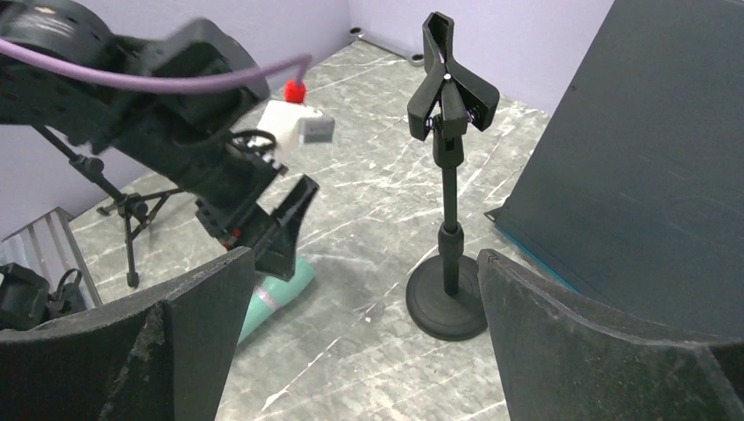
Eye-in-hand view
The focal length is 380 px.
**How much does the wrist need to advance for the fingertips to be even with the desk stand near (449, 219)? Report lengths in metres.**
Approximately 0.126 m.

